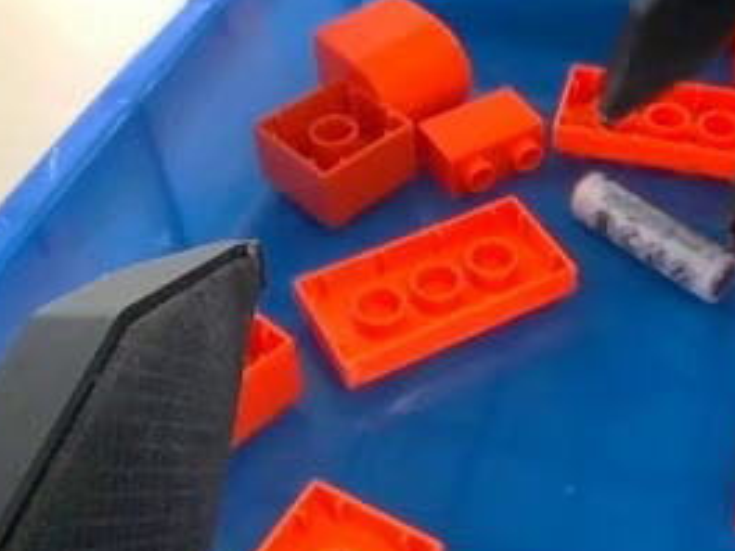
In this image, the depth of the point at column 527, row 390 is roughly 24.7 centimetres.
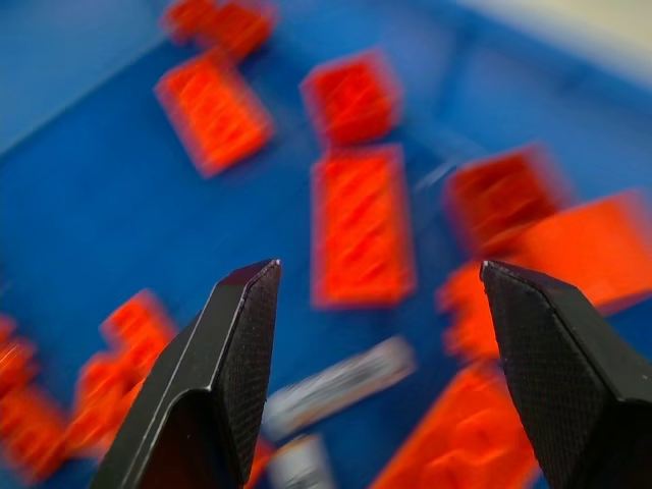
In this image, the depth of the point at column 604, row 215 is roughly 13.5 centimetres.
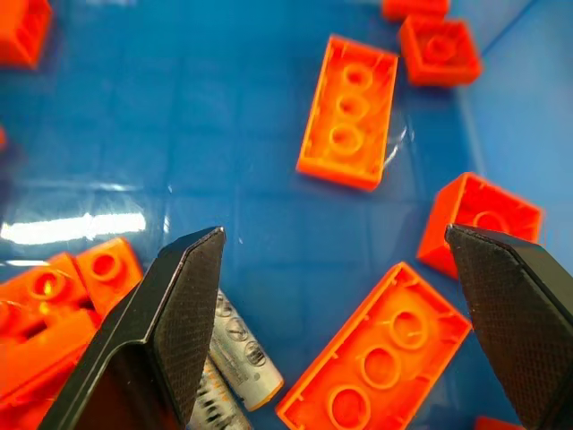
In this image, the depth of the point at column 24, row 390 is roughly 9.6 centimetres.
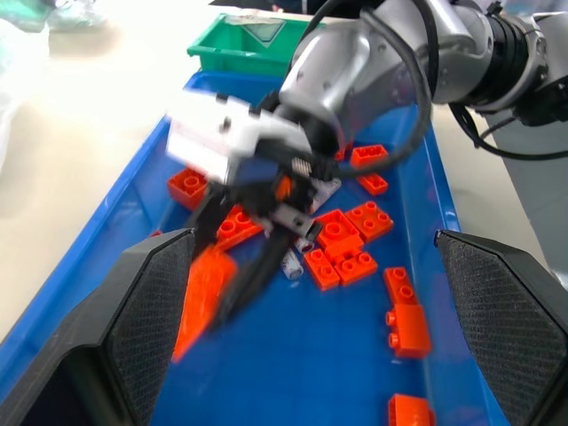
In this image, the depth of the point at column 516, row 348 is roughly 6.6 centimetres.
